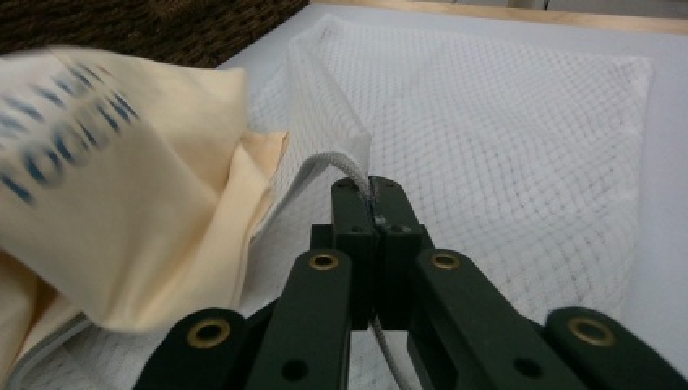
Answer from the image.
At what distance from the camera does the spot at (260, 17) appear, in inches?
14.2 in
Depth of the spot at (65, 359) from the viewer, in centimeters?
15.8 cm
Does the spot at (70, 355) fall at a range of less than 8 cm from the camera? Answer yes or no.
no
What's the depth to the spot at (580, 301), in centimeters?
14.4 cm
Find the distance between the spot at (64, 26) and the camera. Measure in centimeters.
22.1 cm
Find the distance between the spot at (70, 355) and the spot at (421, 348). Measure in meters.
0.169 m
